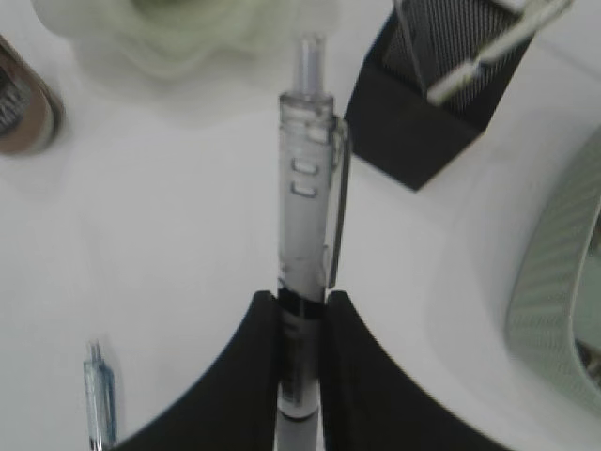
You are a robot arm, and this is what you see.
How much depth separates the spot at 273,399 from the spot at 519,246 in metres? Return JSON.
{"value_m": 0.246}
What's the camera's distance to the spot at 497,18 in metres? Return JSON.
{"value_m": 0.259}
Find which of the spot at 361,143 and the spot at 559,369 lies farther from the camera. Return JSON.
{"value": "spot at 361,143"}
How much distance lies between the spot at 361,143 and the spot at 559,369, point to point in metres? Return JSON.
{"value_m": 0.177}
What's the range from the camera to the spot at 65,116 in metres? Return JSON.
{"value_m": 0.332}
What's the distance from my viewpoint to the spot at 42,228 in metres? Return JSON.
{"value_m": 0.314}
